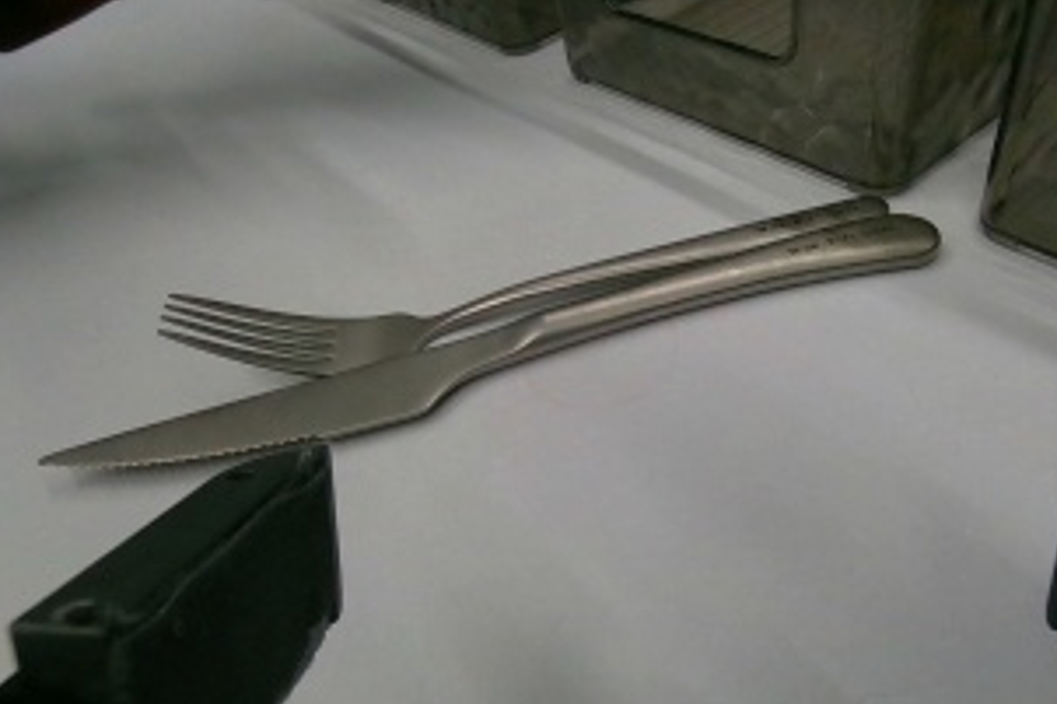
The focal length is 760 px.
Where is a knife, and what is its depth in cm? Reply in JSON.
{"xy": [390, 390], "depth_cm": 18.8}
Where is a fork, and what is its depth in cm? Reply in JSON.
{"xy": [302, 344], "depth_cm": 20.5}
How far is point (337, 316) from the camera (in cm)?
21.7
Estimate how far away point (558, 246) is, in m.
0.223
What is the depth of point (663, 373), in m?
0.182
